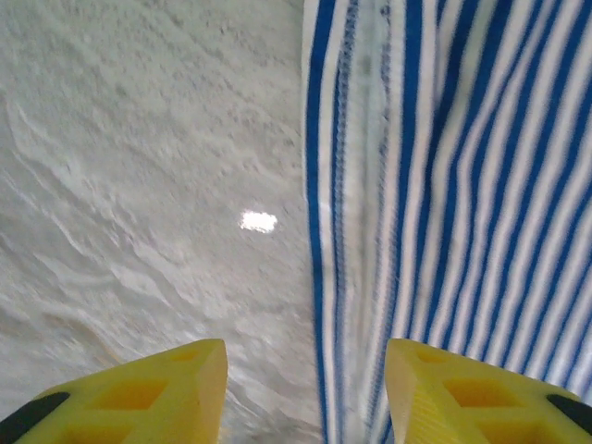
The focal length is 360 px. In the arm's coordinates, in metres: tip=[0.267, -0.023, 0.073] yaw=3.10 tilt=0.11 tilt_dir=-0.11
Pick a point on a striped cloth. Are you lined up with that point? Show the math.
Striped cloth: pixel (447, 129)
Where the gripper would land: (321, 245)
Offset right in the image ≈ 0.042 m
Offset up in the image ≈ 0.048 m
Image right, in the arm's axes = (cos(yaw), sin(yaw)) = (cos(3.10), sin(3.10)) = (-0.999, 0.042)
Image up, in the arm's axes = (-sin(yaw), cos(yaw)) = (-0.042, -0.999)
Move = offset right × image right + offset up × image up = 0.042 × (-0.999, 0.042) + 0.048 × (-0.042, -0.999) = (-0.044, -0.046) m
New position = tip + move = (0.267, -0.023) + (-0.044, -0.046) = (0.223, -0.069) m
Length of the move = √((-0.044)² + (-0.046)²) = 0.064 m
Lined up (within 0.02 m)? 0.064 ≥ 0.02, so no
